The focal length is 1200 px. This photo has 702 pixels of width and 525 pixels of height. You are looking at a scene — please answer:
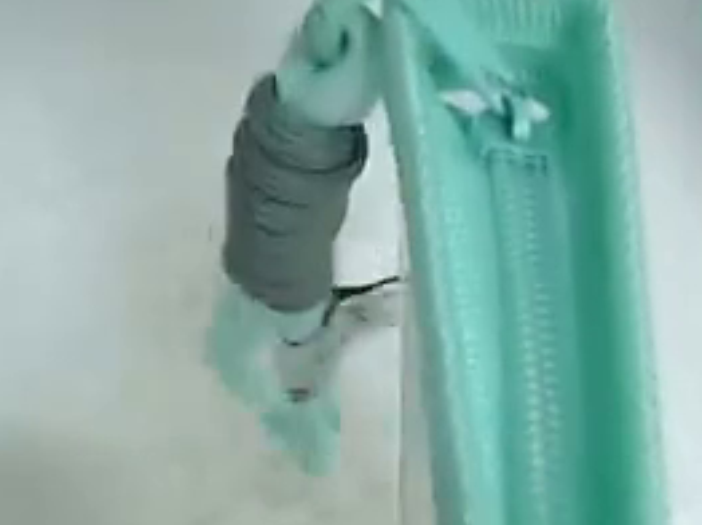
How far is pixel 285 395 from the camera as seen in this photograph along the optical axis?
0.341 meters

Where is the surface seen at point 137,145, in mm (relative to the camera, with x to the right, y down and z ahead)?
(-62, -34, 384)

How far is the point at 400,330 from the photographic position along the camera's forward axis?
0.362m

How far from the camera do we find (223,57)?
41.3cm

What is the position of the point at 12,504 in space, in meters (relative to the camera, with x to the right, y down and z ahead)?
(-0.083, 0.060, 0.309)

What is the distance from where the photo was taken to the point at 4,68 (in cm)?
39.1

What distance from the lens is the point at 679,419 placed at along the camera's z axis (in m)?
0.362

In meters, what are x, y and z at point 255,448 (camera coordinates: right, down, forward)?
(-0.026, 0.050, 0.329)

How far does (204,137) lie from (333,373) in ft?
0.295

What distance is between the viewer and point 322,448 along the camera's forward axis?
0.333 m

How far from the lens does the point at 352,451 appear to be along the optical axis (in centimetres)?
33.5

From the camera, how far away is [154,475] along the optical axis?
0.319 meters

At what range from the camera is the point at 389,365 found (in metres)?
0.354
